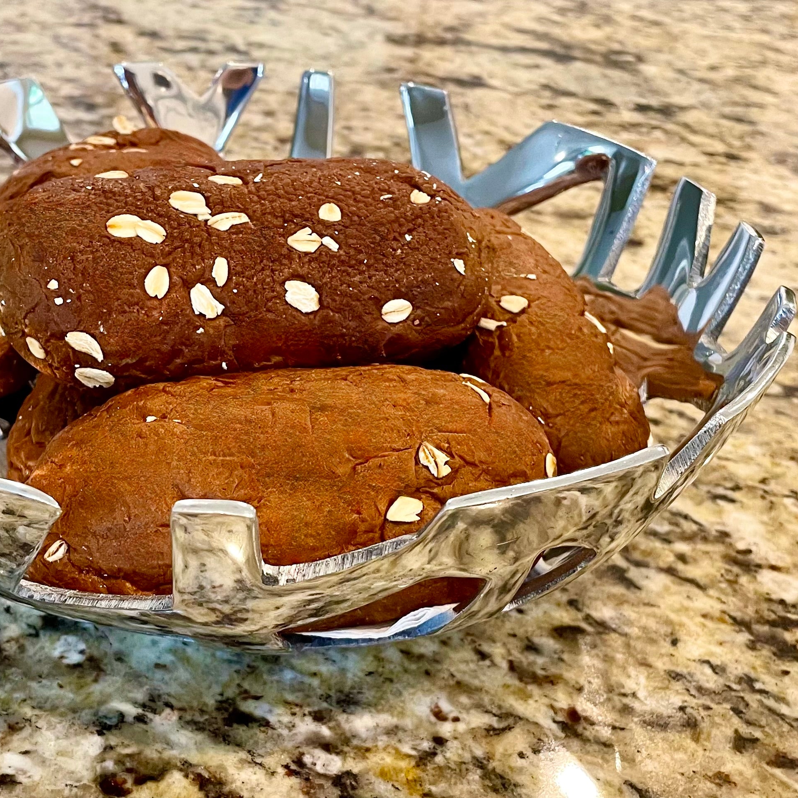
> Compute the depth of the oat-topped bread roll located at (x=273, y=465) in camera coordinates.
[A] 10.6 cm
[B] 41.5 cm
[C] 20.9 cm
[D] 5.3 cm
B
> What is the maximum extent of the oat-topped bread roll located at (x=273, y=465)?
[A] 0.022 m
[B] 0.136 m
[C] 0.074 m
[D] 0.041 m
B
